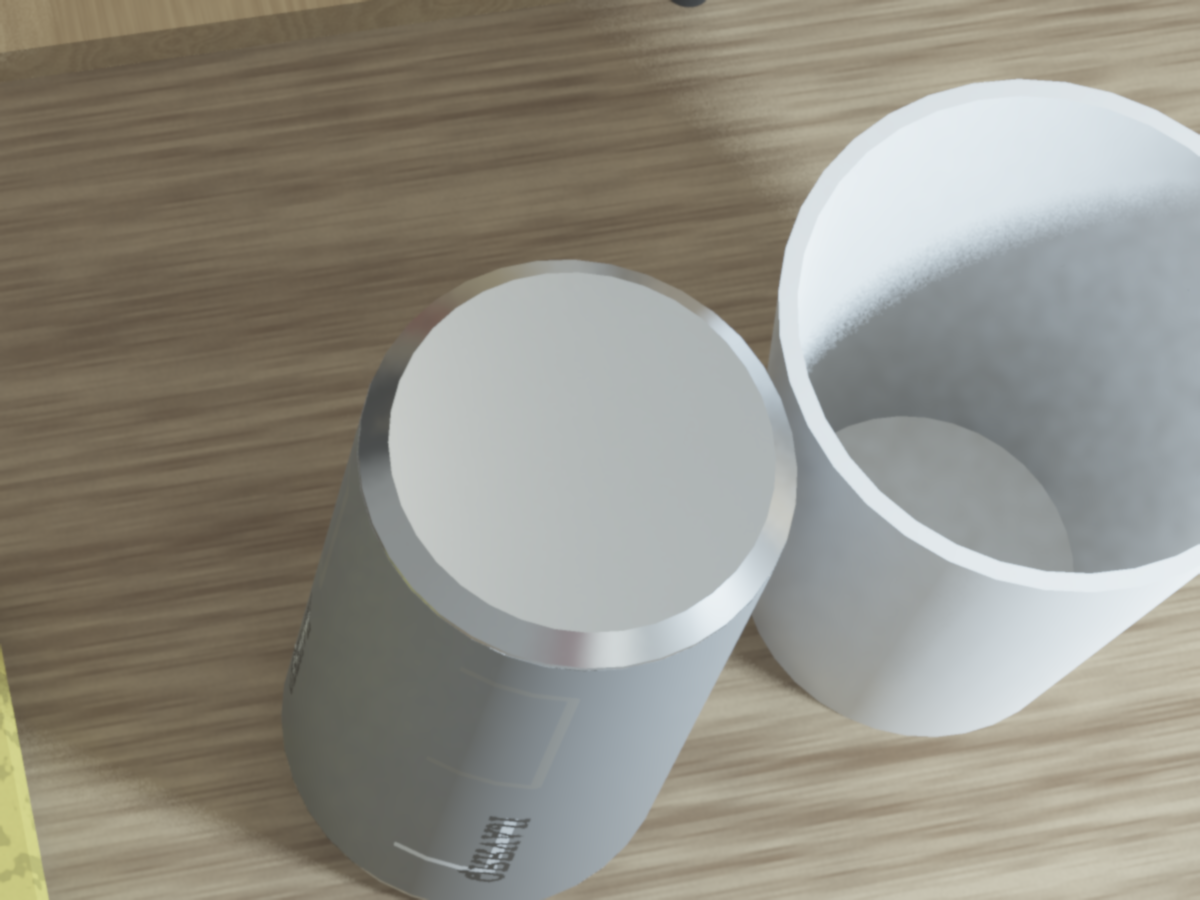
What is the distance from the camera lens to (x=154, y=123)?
86.3 centimetres

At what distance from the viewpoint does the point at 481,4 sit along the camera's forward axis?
87.8 centimetres

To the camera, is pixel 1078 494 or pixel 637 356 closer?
pixel 637 356

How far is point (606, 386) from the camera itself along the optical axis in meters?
0.72

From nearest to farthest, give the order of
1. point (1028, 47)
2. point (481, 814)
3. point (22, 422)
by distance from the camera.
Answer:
point (481, 814), point (22, 422), point (1028, 47)

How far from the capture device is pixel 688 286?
86.7 cm

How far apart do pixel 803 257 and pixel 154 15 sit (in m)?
0.16

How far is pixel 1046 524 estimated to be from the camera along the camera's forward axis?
2.805 ft

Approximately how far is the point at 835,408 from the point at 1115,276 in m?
0.06

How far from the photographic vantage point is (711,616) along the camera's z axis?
71.1 centimetres

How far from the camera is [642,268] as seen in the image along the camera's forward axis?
2.843 ft

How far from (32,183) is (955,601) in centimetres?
19.6

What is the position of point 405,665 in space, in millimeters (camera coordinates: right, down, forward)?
(-29, 32, 730)

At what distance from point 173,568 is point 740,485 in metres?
0.15

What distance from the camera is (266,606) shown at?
829 millimetres

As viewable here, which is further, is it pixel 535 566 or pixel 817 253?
pixel 817 253

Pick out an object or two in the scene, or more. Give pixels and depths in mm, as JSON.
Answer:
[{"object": "can", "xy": [532, 578], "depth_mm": 706}]

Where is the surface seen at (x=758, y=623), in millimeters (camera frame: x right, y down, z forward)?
(27, 30, 840)
